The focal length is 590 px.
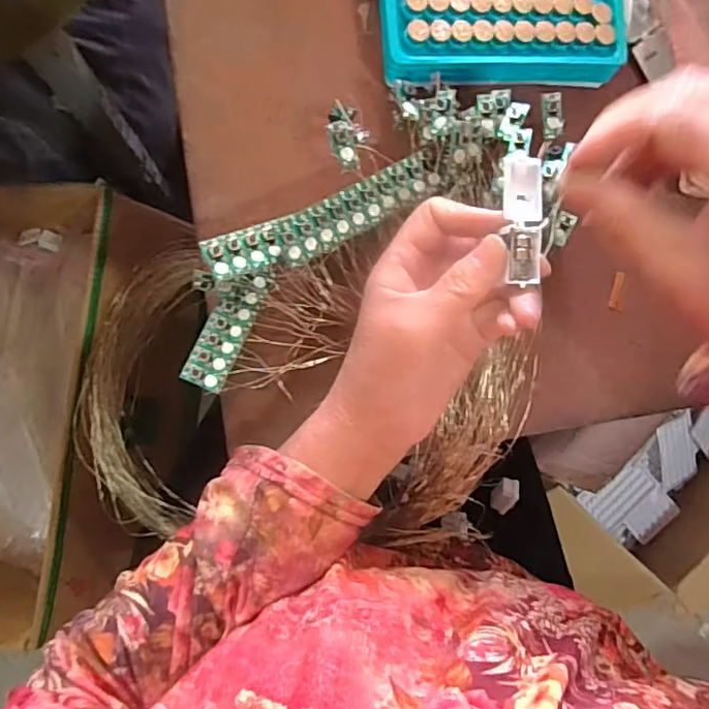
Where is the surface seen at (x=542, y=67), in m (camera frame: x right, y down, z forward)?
(0.105, -0.160, 0.325)

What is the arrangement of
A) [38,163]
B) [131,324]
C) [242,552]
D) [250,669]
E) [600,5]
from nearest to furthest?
[250,669] → [242,552] → [600,5] → [131,324] → [38,163]

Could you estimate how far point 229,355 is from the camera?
1.002ft

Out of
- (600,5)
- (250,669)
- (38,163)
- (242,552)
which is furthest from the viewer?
(38,163)

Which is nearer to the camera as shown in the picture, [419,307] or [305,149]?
[419,307]

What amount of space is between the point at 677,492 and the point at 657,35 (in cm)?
94.8

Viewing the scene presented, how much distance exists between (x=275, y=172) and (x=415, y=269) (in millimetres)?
106

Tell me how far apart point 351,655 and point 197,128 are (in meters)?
0.272

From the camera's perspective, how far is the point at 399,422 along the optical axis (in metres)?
0.278

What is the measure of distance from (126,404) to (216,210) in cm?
29.7

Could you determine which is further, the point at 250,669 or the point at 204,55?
the point at 204,55

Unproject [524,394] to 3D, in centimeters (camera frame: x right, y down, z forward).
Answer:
(9.5, 2.2, 32.4)

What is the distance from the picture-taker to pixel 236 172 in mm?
325

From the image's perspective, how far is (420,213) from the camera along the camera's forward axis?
27.7 cm

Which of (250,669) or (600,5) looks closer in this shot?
(250,669)

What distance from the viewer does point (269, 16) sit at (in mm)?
329

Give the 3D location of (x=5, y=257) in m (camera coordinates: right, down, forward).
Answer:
(-0.427, -0.118, 0.730)

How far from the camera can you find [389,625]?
0.871ft

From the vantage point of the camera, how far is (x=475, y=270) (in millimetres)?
254

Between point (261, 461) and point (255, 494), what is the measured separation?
0.017 m

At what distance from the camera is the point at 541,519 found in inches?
21.81

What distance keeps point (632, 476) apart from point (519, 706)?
957 millimetres

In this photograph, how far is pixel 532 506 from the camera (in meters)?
0.554
